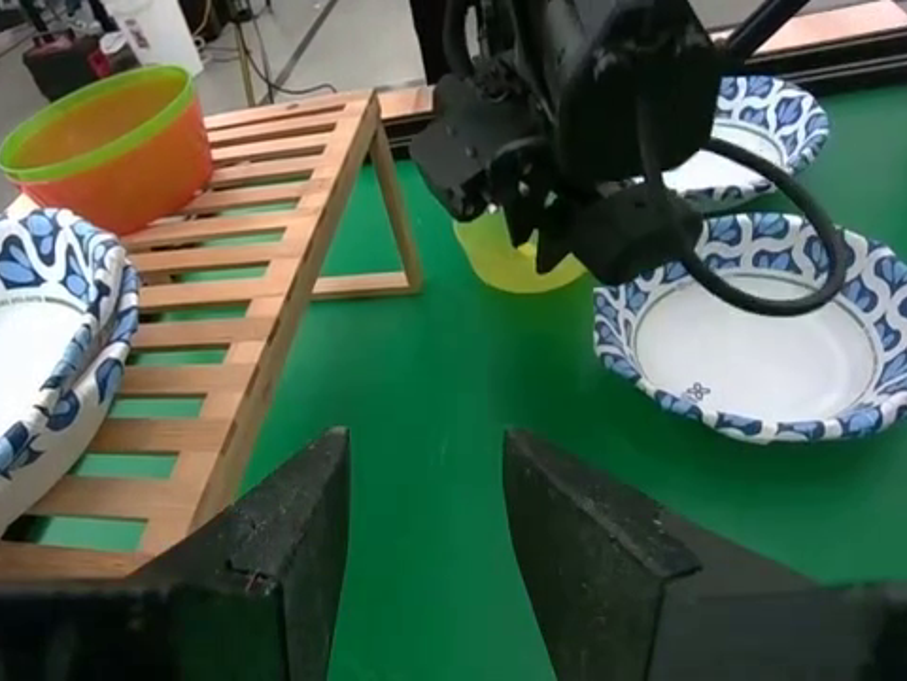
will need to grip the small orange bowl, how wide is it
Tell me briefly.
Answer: Somewhere near 0.099 meters.
